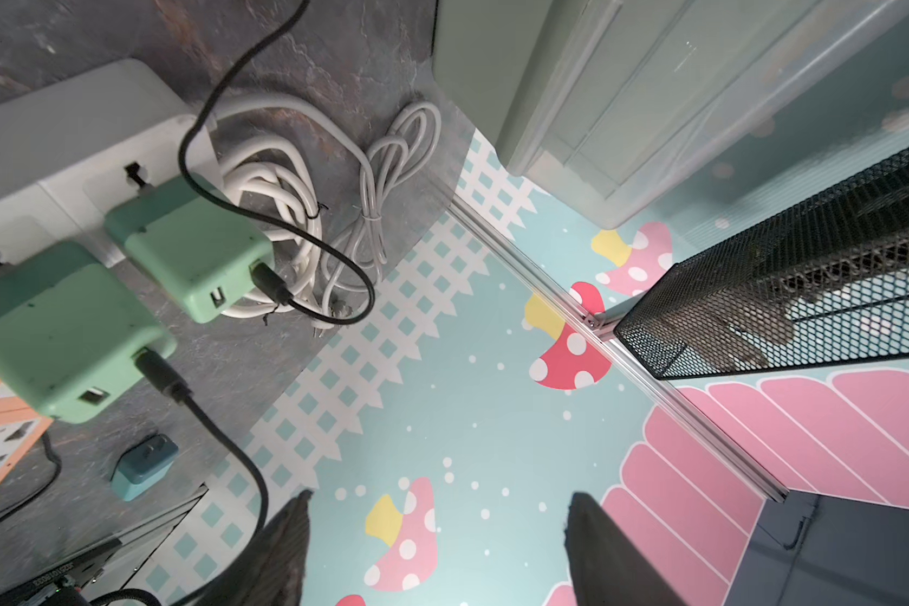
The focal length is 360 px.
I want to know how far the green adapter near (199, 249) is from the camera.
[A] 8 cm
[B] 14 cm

[B]

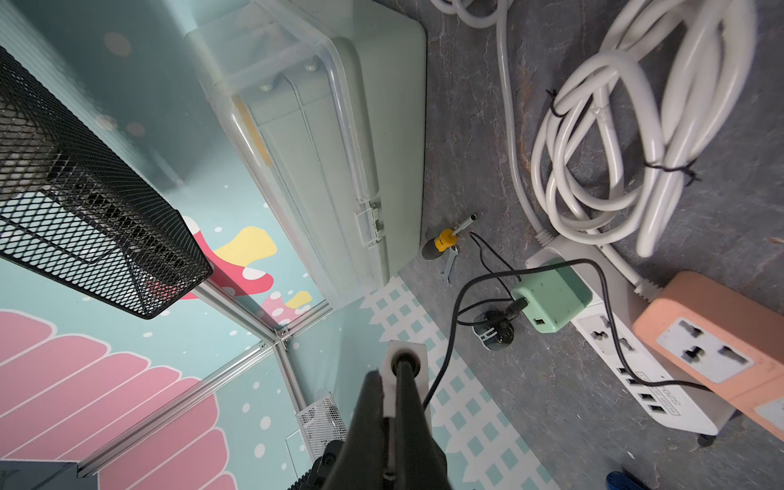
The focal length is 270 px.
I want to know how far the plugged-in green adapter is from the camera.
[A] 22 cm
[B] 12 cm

[A]

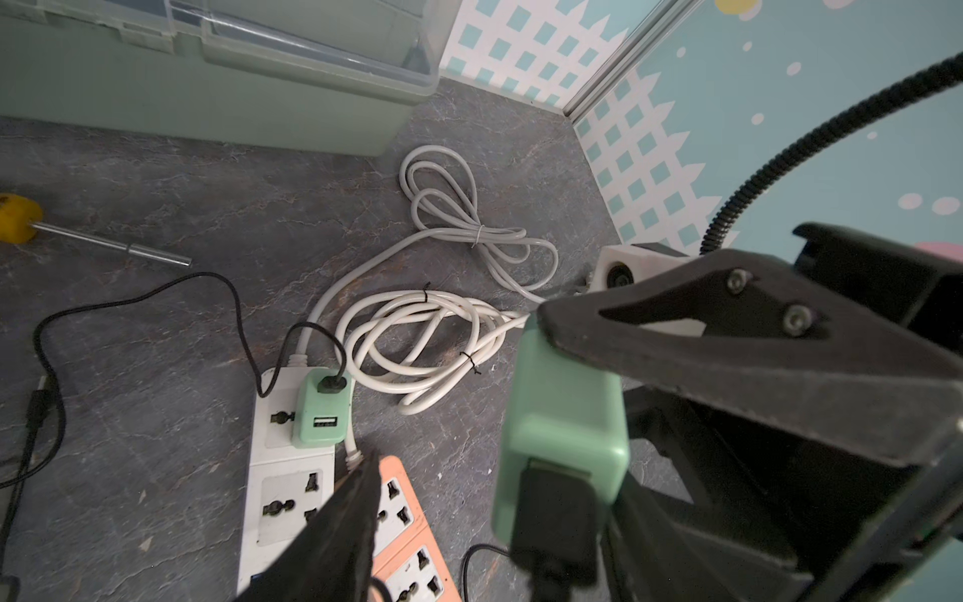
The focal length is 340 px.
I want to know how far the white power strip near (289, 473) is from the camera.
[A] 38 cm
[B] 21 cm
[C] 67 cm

[B]

